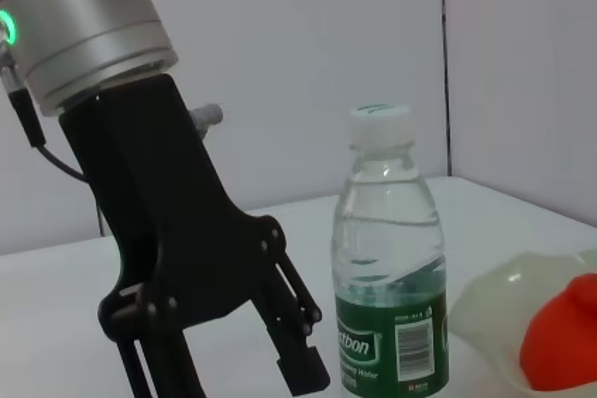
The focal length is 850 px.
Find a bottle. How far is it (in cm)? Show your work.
Pixel: (390, 237)
Edges: (333, 278), (445, 272)
Size in pixels = sqrt((445 - 333)**2 + (278 - 272)**2) = 112 px
Real size ~ 5.7 cm
Distance = focal length * real size / size in pixels = 850 * 5.7 / 112 = 43.3 cm
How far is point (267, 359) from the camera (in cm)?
56.5
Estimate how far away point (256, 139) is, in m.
0.898
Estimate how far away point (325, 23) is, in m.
0.890
